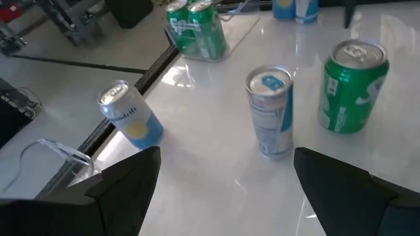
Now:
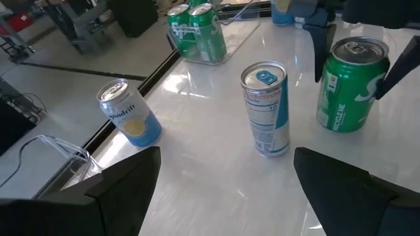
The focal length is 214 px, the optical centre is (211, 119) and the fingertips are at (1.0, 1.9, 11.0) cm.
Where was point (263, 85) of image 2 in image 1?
[269, 91]
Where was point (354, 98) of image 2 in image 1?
[354, 101]
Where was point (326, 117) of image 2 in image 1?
[327, 118]
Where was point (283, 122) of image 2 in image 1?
[288, 127]
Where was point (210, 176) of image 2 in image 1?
[213, 177]
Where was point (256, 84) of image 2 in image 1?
[262, 89]
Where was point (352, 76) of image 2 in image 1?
[352, 80]
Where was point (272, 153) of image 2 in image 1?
[275, 155]
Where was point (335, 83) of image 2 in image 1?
[335, 87]
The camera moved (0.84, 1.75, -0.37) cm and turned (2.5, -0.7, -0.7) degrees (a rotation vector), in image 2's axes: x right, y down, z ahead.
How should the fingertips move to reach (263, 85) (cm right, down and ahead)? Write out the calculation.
In image 1: (269, 91)
Lens distortion: small
Corrected for the turn = (269, 91) rotated by (-2.5, 0.7, 0.7) degrees = (272, 101)
Shift in y = 101 - 85 = 16 px
Pixels from centre = 101 - 119 = -18 px
Depth = (focal length * move down - pixels from centre * move ahead) / shift = (214 * 1.75 - (-18) * (-0.37)) / 16 = (374.5 - 6.66) / 16 = 367.84 / 16 = 23.0 cm
Right of the camera = (x - centre x) * depth / focal length = (263 - 211) * 23.0 / 214 = 5.6 cm
Down from the camera = (y - centre y) * depth / focal length = (85 - 119) * 23.0 / 214 = -3.7 cm
From the fingertips = (right, down, depth) - fingertips = (5.6, -3.7, 23.0) - (1.0, 1.9, 11.0) = (4.6, -5.6, 12.0) cm
Between the fingers? no
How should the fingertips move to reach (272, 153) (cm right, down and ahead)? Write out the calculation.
In image 1: (275, 155)
Lens distortion: small
Corrected for the turn = (275, 155) rotated by (-2.5, 0.7, 0.7) degrees = (278, 166)
Shift in y = 166 - 153 = 13 px
Pixels from centre = 166 - 119 = 47 px
Depth = (focal length * move down - pixels from centre * move ahead) / shift = (214 * 1.75 - 47 * (-0.37)) / 13 = (374.5 - (-17.39)) / 13 = 391.89 / 13 = 30.1 cm
Right of the camera = (x - centre x) * depth / focal length = (272 - 211) * 30.1 / 214 = 8.6 cm
Down from the camera = (y - centre y) * depth / focal length = (153 - 119) * 30.1 / 214 = 4.8 cm
From the fingertips = (right, down, depth) - fingertips = (8.6, 4.8, 30.1) - (1.0, 1.9, 11.0) = (7.6, 2.9, 19.1) cm
Between the fingers? no
